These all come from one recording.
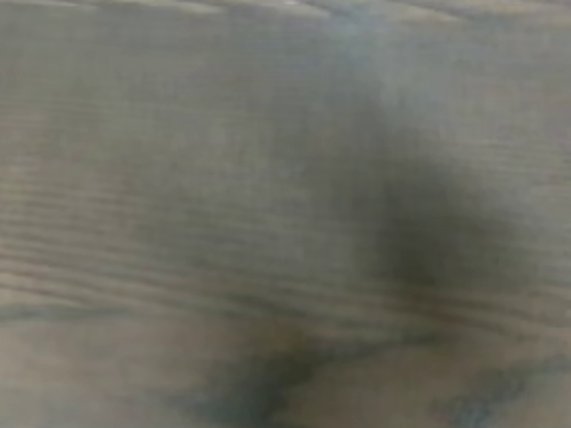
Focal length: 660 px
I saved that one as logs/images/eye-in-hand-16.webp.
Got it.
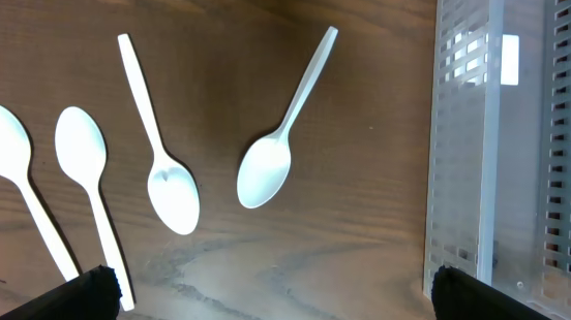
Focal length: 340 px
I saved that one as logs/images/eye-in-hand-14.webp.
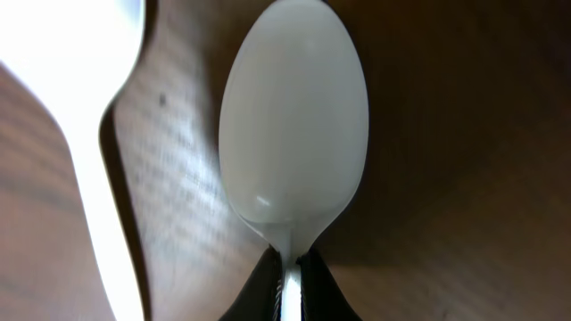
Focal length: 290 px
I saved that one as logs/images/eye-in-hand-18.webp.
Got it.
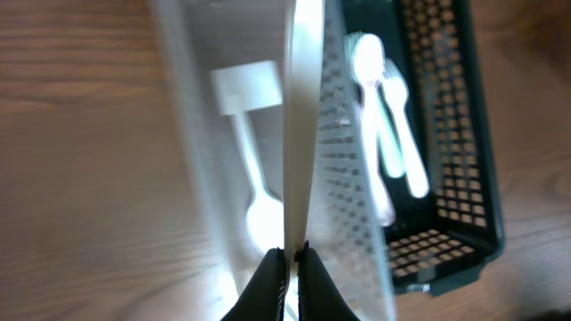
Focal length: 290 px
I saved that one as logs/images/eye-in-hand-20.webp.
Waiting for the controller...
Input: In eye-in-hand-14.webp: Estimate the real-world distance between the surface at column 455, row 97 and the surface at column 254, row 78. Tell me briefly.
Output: approx 158 mm
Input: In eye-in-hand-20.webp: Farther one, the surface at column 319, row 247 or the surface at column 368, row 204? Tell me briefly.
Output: The surface at column 319, row 247, I'd say.
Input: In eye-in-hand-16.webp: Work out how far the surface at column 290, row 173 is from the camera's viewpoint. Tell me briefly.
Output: Maybe 332 mm.
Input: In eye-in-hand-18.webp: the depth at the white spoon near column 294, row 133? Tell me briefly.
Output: 73 mm, roughly.
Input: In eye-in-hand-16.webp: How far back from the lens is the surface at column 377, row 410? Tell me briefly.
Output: Somewhere near 276 mm.
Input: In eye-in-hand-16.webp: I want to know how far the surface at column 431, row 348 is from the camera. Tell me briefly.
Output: Estimated at 285 mm.
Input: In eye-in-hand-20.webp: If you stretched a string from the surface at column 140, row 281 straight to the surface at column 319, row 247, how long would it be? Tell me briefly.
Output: Somewhere around 180 mm.
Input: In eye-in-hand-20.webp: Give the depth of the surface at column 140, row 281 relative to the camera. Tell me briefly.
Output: The depth is 277 mm.
